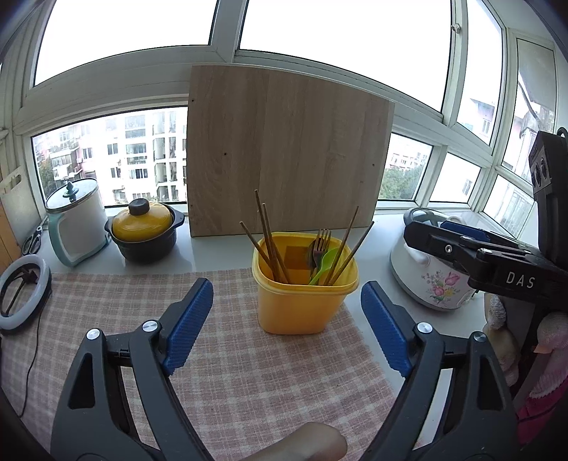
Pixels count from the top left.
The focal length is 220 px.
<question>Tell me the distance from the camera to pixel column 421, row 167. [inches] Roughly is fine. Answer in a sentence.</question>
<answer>Along the camera's viewing axis, pixel column 421, row 167 is 32 inches out.</answer>
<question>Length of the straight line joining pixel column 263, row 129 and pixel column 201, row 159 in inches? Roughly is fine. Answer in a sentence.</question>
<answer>A string stretched from pixel column 263, row 129 to pixel column 201, row 159 would measure 6 inches.</answer>
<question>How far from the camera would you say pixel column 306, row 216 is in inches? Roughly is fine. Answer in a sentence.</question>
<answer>The picture puts pixel column 306, row 216 at a depth of 24 inches.</answer>
